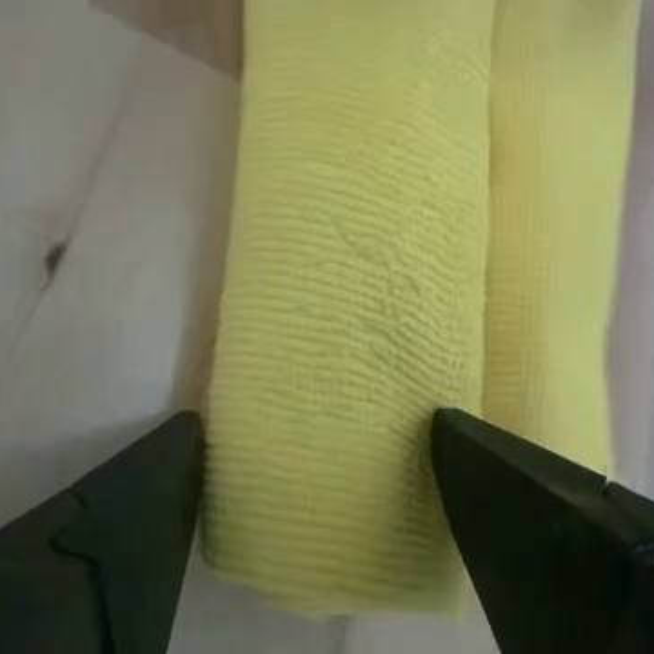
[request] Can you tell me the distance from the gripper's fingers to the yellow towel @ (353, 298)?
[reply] approximately 1.0 in
